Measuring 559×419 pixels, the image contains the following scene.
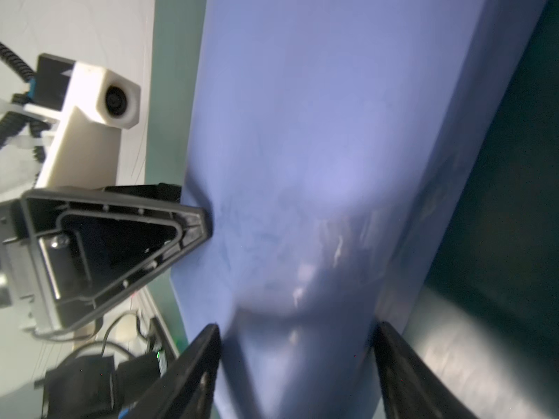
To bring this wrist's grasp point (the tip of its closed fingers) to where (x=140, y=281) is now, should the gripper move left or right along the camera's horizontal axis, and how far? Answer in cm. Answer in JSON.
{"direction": "left", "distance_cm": 7.6}

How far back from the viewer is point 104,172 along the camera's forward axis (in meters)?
0.15

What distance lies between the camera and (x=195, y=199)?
13.5 cm

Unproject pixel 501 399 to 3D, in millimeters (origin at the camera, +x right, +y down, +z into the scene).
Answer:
(91, 73, 92)

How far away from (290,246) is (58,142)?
14.2cm

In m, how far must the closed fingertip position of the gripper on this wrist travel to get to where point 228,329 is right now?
0.03

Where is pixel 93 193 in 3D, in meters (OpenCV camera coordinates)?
(-0.092, -0.008, 0.124)

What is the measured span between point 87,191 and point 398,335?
0.15 m

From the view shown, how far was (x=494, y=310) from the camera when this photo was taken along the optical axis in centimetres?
9.3

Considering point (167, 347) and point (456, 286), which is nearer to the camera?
point (456, 286)

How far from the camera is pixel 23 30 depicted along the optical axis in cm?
45.4

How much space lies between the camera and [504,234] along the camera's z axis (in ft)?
0.30

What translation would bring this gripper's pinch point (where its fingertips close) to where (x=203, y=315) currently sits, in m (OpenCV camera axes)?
(-0.043, 0.002, 0.027)

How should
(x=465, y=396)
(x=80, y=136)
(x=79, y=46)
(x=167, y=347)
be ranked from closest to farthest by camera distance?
(x=465, y=396)
(x=80, y=136)
(x=167, y=347)
(x=79, y=46)

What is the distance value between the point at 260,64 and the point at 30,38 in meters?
0.64

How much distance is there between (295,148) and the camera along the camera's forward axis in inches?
2.80

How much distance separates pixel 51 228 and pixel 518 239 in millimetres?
202

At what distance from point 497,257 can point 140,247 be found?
6.68 inches

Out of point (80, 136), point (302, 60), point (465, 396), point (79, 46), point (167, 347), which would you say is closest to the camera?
point (302, 60)

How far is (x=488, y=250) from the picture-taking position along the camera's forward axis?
3.72 inches

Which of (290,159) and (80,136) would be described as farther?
(80,136)

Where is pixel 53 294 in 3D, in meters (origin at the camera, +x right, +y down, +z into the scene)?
(-0.097, 0.034, 0.110)

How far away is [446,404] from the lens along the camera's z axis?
0.169 ft

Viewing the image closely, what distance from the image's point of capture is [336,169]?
62 millimetres

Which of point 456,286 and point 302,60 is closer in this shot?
point 302,60

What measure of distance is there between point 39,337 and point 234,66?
0.456ft

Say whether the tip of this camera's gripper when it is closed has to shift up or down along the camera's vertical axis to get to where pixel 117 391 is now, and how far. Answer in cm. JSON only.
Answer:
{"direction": "down", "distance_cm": 18.8}
